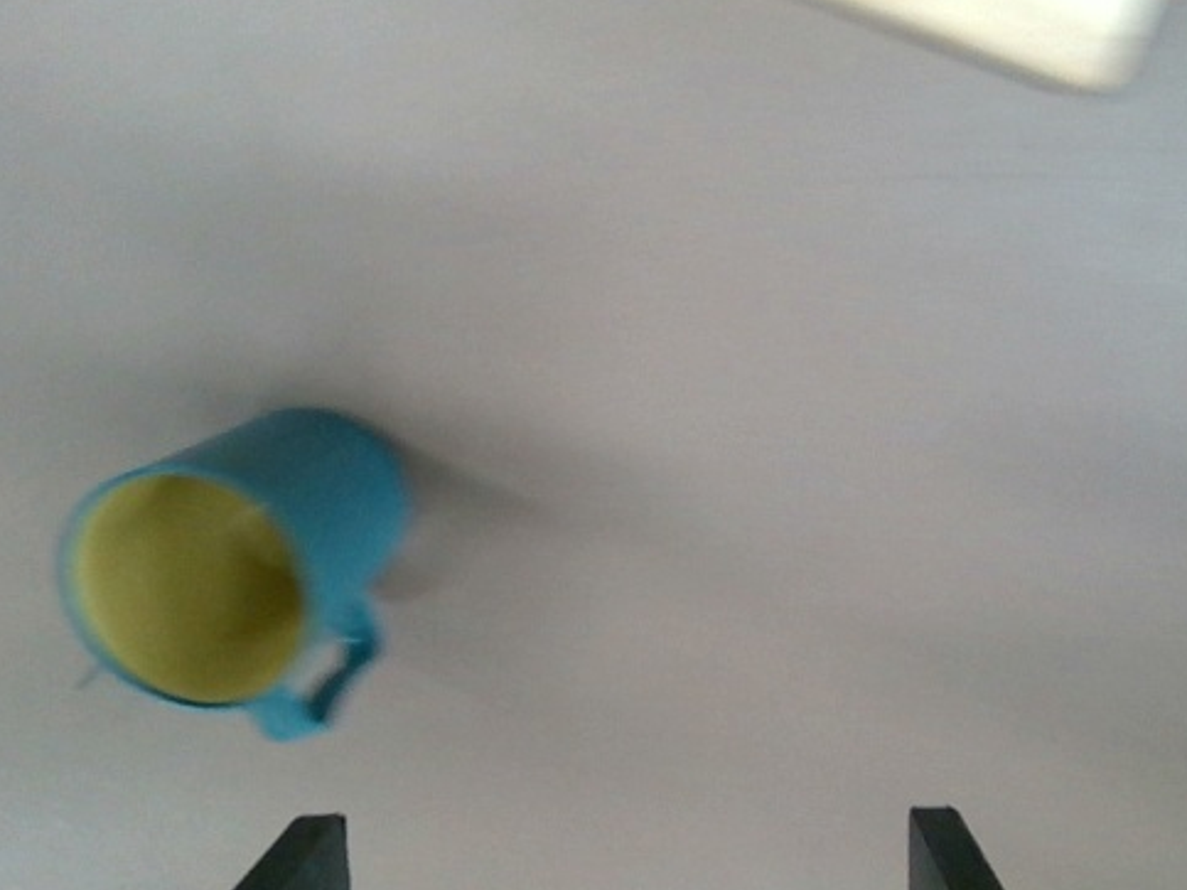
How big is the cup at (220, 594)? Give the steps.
True size: about 10.6 cm
Edge pixels: (182, 703), (285, 411)
Size in pixels = sqrt((285 - 182)^2 + (703 - 411)^2) = 310 px
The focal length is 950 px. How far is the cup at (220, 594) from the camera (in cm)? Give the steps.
Depth = focal length * true size / size in pixels = 950 * 10.6 / 310 = 32.5 cm
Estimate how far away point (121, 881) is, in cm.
43.3
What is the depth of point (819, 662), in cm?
38.9
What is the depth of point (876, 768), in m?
0.402
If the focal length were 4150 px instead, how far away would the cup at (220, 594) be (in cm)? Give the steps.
Depth = focal length * true size / size in pixels = 4150 * 10.6 / 310 = 141.9 cm
